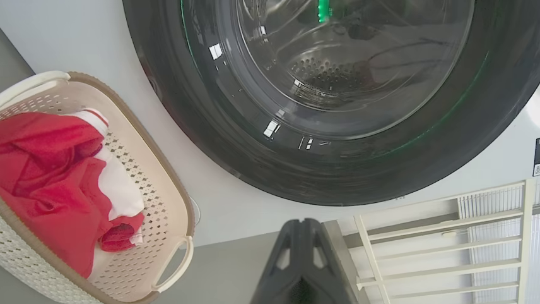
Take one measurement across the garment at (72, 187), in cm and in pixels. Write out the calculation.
True size ~ 23.6 cm
Opposite edges: (22, 113), (115, 250)
Size in pixels = sqrt((115 - 22)**2 + (250 - 113)**2) = 166 px
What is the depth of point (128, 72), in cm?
42.5
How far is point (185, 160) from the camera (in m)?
0.501
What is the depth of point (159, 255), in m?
0.478
